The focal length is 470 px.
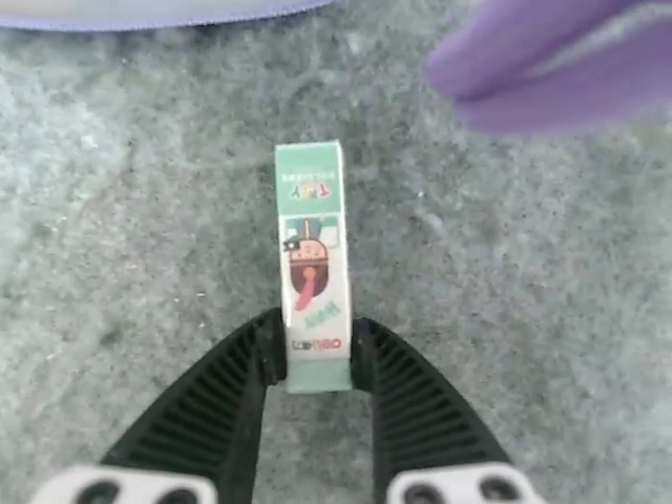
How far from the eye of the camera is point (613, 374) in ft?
0.435

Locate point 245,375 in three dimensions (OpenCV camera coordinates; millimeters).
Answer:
(-22, 27, 105)

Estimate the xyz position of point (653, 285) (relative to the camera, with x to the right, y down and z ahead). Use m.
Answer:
(0.087, 0.009, 0.134)

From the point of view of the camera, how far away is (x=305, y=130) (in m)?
0.137

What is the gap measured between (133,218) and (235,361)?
56 millimetres

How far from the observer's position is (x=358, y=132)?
0.136 metres

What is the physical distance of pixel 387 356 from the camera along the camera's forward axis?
0.110 m

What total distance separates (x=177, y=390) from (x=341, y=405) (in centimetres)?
5.2

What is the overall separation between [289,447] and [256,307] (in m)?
0.040

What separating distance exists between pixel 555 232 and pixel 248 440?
0.099m

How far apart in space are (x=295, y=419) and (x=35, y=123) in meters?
0.113

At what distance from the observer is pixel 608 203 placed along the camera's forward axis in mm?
135

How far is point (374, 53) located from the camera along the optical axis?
0.452 feet

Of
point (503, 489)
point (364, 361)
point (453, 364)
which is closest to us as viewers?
point (503, 489)

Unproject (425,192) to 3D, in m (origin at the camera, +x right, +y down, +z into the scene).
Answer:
(0.023, -0.017, 0.135)

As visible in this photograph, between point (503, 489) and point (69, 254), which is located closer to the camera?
point (503, 489)

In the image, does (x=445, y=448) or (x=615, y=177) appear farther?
(x=615, y=177)

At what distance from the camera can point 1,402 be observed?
0.436 feet

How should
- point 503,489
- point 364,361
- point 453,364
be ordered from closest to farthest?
point 503,489 → point 364,361 → point 453,364

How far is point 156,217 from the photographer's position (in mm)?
135

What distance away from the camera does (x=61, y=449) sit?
0.132 metres

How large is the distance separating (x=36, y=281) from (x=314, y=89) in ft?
0.315

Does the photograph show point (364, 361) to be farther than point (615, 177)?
No
